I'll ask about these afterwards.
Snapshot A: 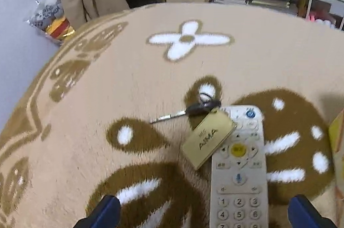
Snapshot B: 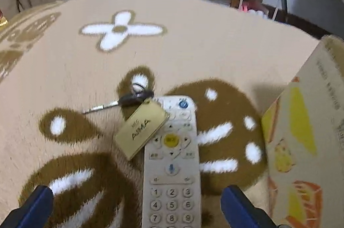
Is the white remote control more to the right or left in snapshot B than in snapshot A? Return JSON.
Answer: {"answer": "left"}
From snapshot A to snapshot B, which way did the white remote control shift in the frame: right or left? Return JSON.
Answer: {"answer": "left"}
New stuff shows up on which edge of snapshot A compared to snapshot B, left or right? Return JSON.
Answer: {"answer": "left"}
